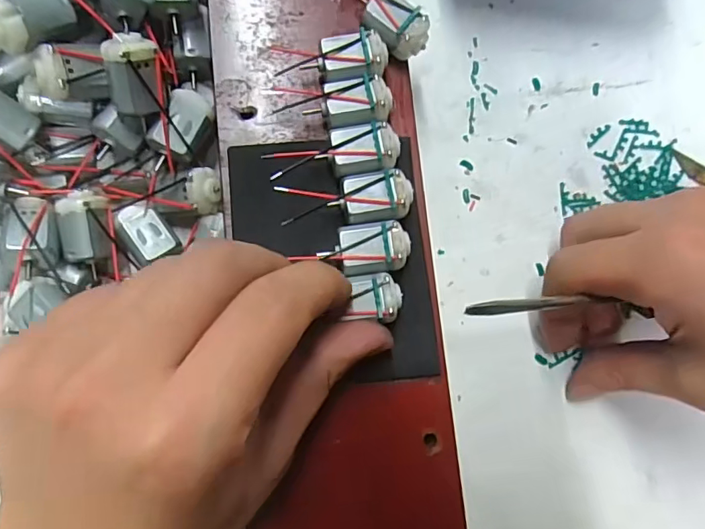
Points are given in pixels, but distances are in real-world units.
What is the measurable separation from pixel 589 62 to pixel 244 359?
234 millimetres

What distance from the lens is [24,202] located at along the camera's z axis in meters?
0.20

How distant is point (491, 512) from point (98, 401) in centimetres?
17.6

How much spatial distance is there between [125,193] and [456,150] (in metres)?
0.15

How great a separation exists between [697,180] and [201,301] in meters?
0.24

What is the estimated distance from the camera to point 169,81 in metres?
0.22

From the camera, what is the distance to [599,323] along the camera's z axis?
0.731ft

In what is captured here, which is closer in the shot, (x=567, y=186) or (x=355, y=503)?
(x=355, y=503)

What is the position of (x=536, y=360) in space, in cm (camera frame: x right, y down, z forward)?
(8.5, 4.4, 23.8)

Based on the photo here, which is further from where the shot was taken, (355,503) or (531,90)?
(531,90)

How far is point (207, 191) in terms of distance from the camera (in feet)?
0.69

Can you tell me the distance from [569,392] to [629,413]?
29mm

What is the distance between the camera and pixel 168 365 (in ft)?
0.43

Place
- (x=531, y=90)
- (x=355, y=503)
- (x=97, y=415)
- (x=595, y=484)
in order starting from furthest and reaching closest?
1. (x=531, y=90)
2. (x=595, y=484)
3. (x=355, y=503)
4. (x=97, y=415)

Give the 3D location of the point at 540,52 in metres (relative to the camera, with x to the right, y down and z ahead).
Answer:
(0.094, -0.107, 0.260)

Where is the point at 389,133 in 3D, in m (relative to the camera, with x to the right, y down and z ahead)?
(0.014, -0.051, 0.202)

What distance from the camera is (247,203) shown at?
209 mm

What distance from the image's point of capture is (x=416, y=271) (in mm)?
212

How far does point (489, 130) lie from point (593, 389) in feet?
0.42

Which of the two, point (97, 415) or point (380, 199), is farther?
point (380, 199)

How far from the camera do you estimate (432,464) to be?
0.20 meters

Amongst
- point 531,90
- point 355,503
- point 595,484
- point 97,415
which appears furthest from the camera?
point 531,90

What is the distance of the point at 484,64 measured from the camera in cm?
25.6
